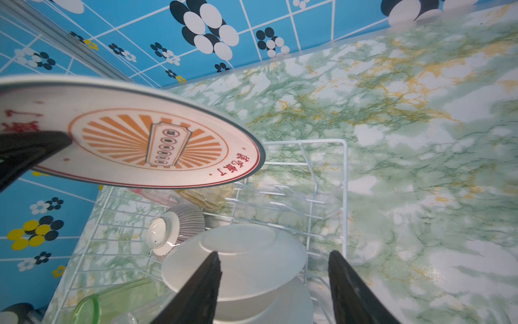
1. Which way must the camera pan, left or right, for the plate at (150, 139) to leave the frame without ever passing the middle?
right
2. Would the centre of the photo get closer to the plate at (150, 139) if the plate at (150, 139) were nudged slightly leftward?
no
